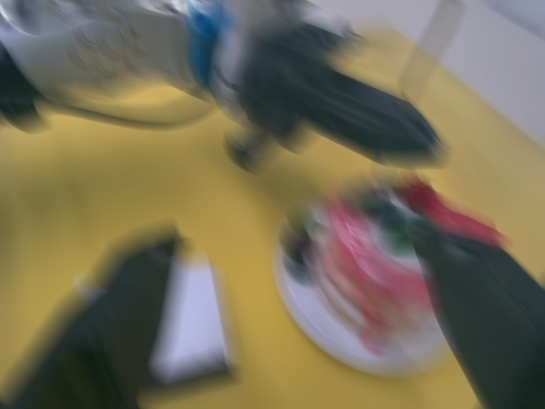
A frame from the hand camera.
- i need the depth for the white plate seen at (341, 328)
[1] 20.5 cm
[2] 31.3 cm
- 1
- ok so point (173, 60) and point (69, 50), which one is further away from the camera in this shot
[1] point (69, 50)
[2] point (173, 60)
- 2
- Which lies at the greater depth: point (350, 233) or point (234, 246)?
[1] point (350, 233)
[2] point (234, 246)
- 2
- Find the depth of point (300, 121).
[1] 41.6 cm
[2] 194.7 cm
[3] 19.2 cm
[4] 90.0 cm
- 3
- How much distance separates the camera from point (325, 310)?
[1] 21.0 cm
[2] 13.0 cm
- 1
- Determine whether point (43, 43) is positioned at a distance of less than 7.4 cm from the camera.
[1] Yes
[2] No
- 2
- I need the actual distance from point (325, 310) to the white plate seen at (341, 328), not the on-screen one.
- 1.4 cm
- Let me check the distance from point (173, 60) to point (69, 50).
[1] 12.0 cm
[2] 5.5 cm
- 2
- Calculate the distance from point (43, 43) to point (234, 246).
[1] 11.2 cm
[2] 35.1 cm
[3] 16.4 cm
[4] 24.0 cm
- 3
